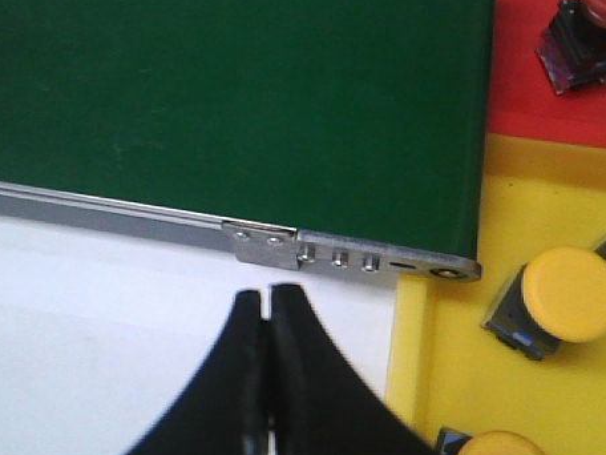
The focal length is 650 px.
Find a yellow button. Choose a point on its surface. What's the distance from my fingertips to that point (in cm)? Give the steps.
Where the fingertips would meet: pixel (280, 340), depth ≈ 11.7 cm
Yellow button: pixel (570, 288), depth ≈ 26.3 cm
Ahead = object depth - fingertip depth = 26.3 - 11.7 = 14.6 cm
Right of the fingertips ≈ 11.9 cm
Down from the fingertips ≈ 1.9 cm
Distance = √(ahead² + right² + down²) = √(14.6² + 11.9² + 1.9²) = 18.9 cm
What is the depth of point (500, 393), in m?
0.320
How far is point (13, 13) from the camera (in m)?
0.338
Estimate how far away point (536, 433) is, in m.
0.312
